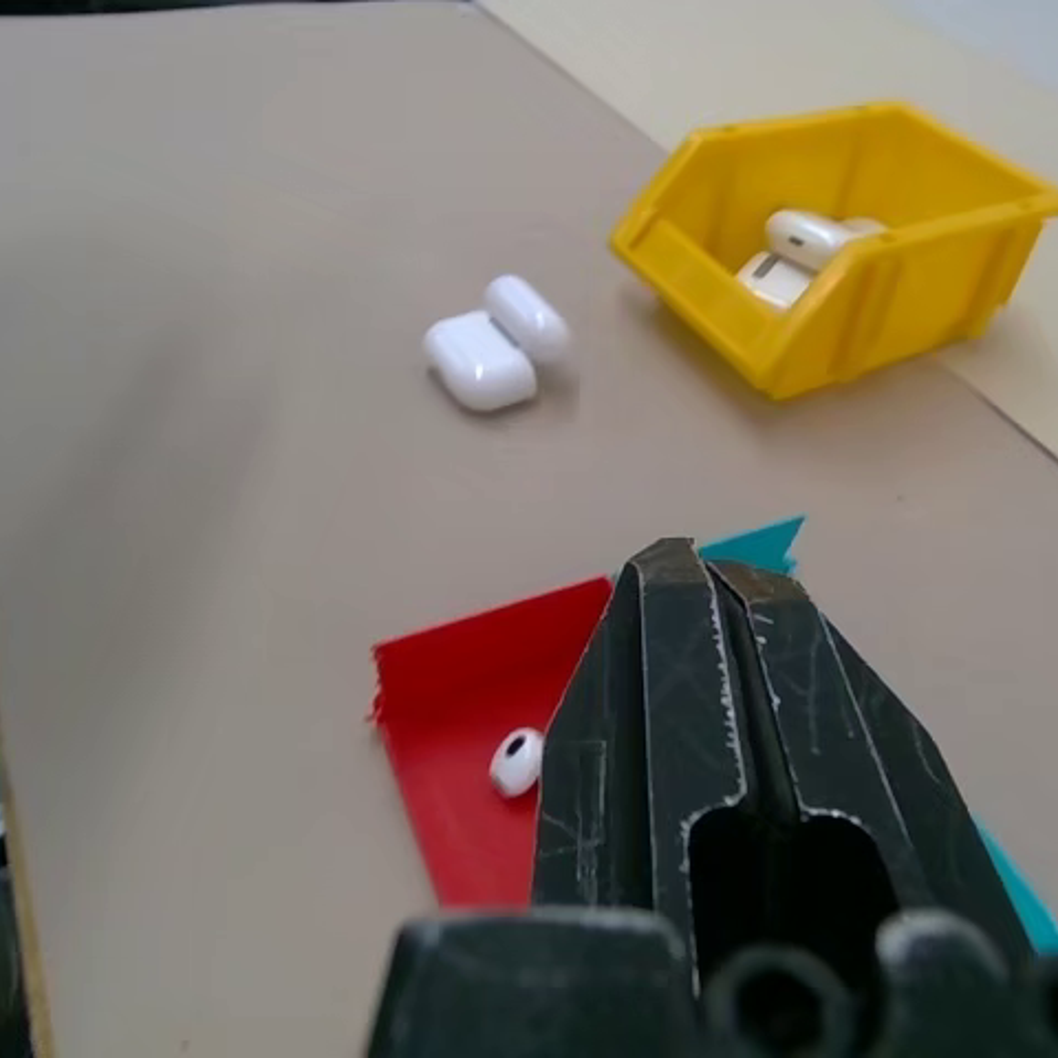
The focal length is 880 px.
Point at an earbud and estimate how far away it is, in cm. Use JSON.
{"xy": [514, 765], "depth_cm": 23.6}
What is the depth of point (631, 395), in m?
0.367
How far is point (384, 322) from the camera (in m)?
0.384
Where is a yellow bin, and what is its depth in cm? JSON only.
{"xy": [911, 287], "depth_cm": 37.1}
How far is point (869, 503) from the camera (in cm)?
33.8
